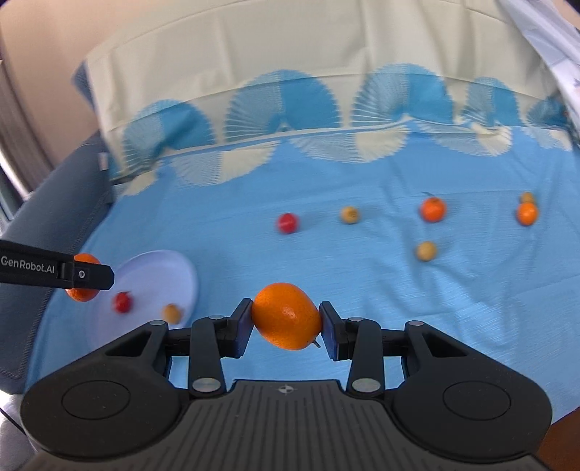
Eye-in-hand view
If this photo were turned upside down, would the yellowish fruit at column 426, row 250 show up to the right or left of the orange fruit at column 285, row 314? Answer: left
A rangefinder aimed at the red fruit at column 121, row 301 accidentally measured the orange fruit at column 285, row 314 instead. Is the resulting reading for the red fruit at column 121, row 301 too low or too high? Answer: too low
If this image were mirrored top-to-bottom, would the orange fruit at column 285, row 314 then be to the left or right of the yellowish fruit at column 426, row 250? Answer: left
